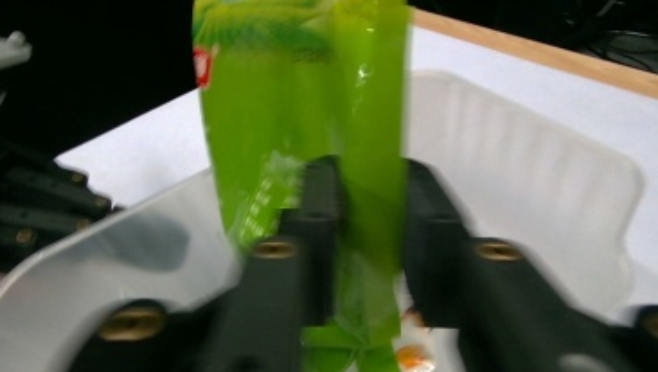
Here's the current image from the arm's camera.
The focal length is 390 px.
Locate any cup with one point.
not visible

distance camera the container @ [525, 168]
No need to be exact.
about 8 in

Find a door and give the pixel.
not visible

